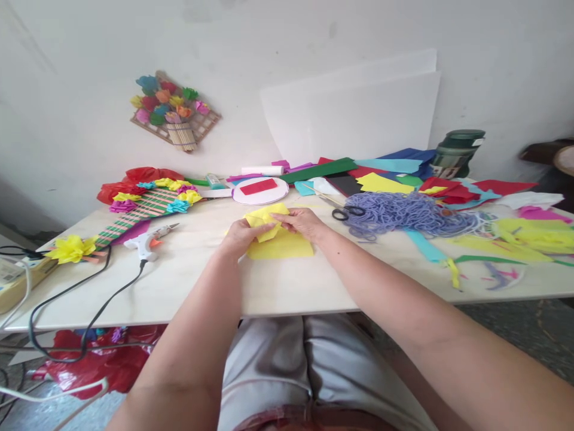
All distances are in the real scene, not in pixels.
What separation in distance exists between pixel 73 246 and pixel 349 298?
0.543 metres

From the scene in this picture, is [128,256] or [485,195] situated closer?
[128,256]

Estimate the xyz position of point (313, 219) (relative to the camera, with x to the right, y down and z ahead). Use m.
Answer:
(0.045, 0.008, 0.351)

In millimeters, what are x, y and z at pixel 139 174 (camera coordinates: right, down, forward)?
(-532, -197, 611)

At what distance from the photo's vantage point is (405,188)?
1.817 ft

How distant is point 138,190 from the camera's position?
1.737 feet

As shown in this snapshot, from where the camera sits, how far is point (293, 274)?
32.4cm

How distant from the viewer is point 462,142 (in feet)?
1.719

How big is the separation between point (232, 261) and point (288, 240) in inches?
5.48

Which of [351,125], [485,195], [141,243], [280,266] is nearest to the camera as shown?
[280,266]

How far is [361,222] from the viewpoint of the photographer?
440 millimetres

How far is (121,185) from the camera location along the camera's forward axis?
0.577m

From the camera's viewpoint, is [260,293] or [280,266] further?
[280,266]

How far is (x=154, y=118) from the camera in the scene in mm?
549

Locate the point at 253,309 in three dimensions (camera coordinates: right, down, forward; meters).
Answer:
(-0.049, 0.182, 0.272)

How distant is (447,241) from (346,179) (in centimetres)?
33.6

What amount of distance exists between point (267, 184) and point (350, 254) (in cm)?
42.0

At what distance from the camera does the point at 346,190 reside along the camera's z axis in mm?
575

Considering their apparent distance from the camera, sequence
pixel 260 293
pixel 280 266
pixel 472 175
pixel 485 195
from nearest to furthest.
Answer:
pixel 260 293 < pixel 280 266 < pixel 485 195 < pixel 472 175

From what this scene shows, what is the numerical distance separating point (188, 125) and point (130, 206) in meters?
0.421

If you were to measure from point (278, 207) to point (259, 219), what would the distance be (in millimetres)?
49

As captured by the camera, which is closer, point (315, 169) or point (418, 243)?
point (418, 243)

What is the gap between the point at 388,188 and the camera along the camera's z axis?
55.8 cm
